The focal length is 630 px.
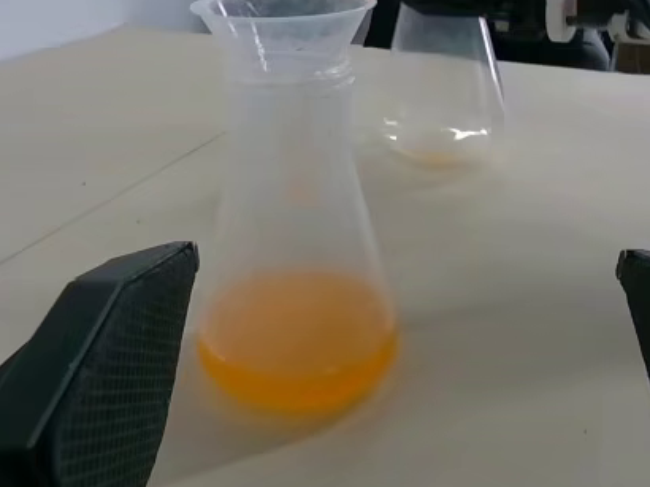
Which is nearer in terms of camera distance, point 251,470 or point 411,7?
point 251,470

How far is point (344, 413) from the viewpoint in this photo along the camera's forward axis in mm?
249

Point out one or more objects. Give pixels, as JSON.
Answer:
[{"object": "bottle", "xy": [295, 243]}]

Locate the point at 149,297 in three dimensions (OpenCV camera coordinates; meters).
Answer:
(-0.022, 0.007, 0.081)

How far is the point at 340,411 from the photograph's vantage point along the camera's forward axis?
250mm

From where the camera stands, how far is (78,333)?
0.223 ft

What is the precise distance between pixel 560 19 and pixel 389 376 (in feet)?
0.71

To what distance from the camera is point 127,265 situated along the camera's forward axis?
8.3 cm

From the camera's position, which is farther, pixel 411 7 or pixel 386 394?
pixel 411 7

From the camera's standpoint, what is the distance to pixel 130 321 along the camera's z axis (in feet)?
0.25

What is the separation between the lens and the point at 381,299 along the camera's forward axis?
0.854ft

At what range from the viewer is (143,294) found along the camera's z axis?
0.08 meters

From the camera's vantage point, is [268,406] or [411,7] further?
[411,7]

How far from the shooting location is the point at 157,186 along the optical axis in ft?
1.47

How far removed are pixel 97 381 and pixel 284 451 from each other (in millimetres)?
178

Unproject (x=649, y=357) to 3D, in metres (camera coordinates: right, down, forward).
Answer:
(0.048, 0.017, 0.089)

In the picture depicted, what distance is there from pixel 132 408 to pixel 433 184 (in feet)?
1.25

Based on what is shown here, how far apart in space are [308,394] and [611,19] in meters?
0.26
